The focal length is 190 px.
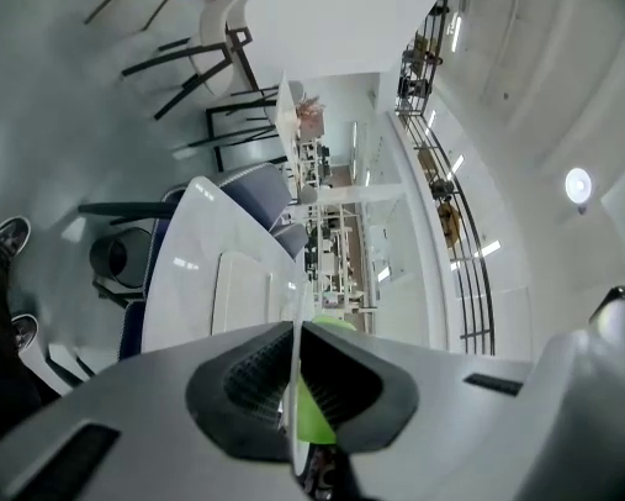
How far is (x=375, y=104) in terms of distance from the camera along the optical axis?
3538mm

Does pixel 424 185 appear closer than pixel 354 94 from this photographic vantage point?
Yes

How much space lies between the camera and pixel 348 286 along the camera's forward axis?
2.99 m

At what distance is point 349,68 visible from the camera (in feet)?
6.01

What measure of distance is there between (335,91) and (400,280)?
15.602ft

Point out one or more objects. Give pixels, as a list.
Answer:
- green vegetable (313, 415)
- thin white dish (295, 359)

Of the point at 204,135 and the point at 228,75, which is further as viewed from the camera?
the point at 204,135

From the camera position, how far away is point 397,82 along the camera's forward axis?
287.8 cm

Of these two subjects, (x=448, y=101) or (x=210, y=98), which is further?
(x=448, y=101)

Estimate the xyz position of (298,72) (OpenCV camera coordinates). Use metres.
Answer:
(-0.142, -2.393, 1.860)

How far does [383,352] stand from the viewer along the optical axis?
0.249 feet

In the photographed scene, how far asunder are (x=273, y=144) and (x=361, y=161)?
280.1 centimetres

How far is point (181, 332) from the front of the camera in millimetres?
262

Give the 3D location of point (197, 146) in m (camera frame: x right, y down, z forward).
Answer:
(-0.875, -0.789, 1.139)

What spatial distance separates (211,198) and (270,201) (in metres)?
0.35

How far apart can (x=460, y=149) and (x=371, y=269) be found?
3845 mm

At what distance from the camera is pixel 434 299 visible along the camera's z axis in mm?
2656

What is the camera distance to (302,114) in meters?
1.03
